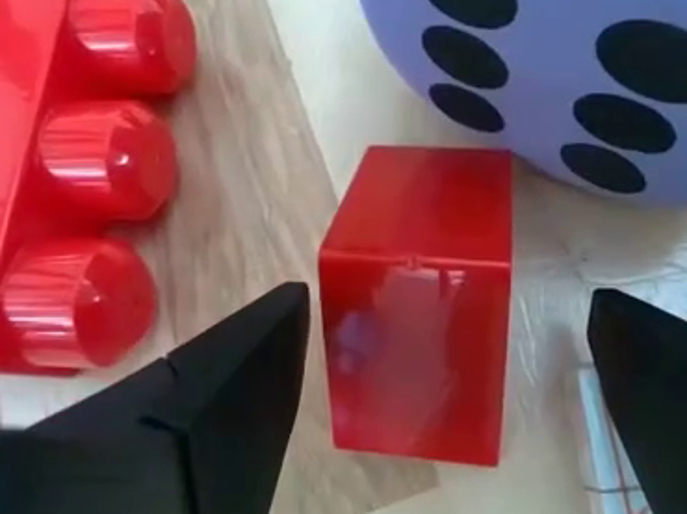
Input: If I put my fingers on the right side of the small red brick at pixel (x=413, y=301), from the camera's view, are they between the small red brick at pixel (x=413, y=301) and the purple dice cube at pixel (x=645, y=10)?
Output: yes
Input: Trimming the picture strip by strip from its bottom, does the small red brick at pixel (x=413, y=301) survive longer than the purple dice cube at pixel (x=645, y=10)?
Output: no
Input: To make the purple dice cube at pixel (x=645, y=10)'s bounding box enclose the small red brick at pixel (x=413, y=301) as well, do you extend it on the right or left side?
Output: left
